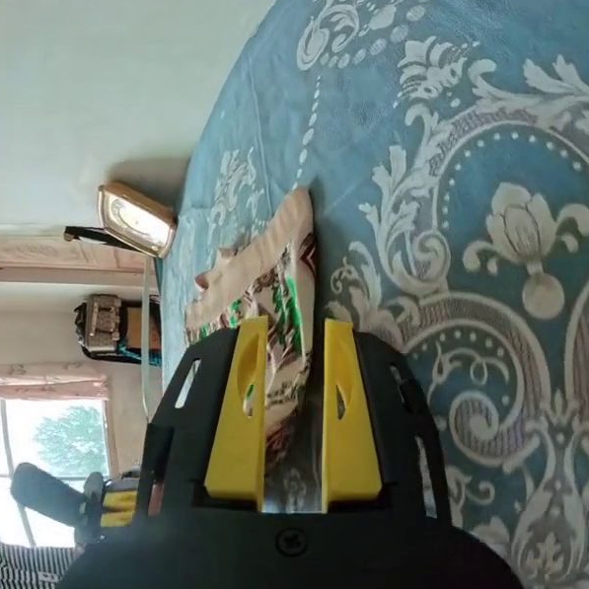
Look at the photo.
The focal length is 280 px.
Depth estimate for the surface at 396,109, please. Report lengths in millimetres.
Looks like 191 millimetres.
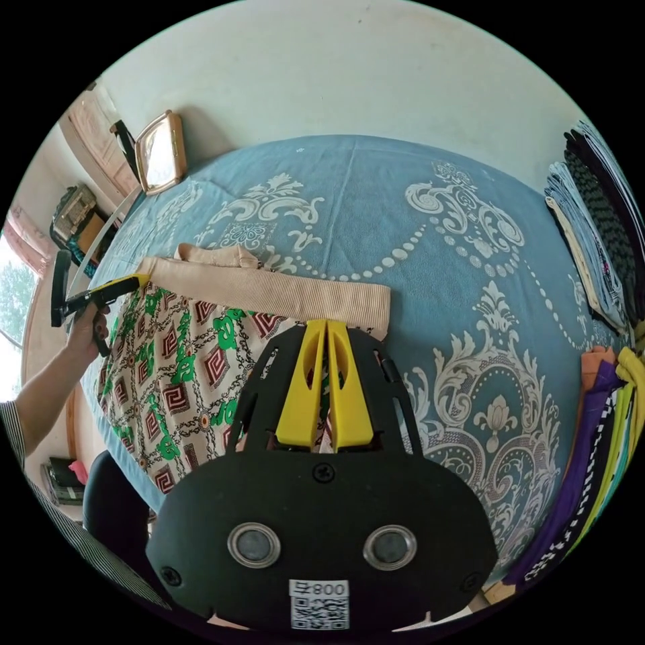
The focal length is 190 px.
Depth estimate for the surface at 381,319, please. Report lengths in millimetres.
Looks like 213 millimetres.
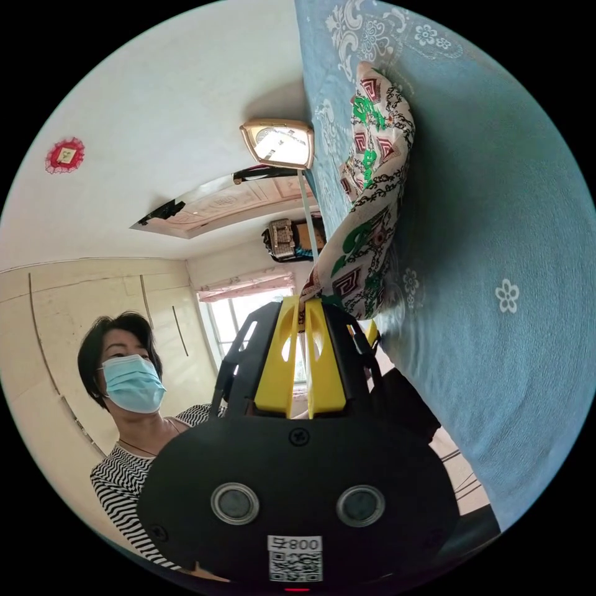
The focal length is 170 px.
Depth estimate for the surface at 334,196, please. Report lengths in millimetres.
Looks like 689 millimetres.
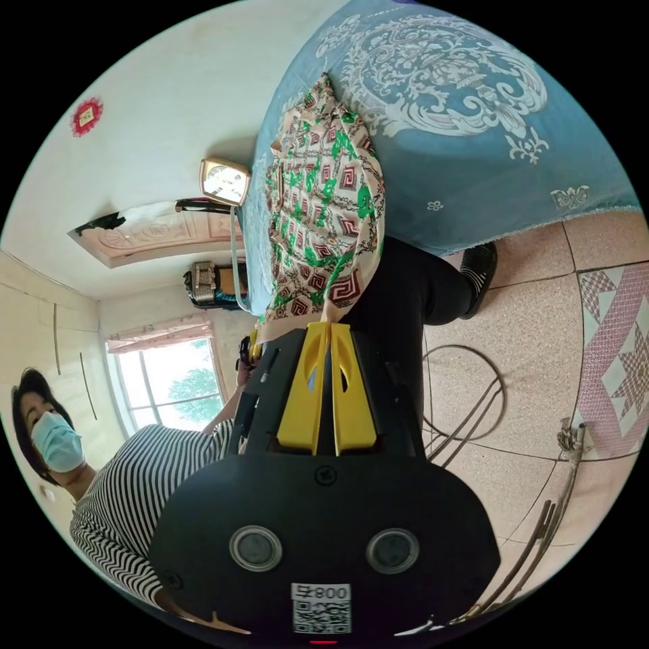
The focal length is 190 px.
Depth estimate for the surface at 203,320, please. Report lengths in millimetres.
Looks like 3267 millimetres.
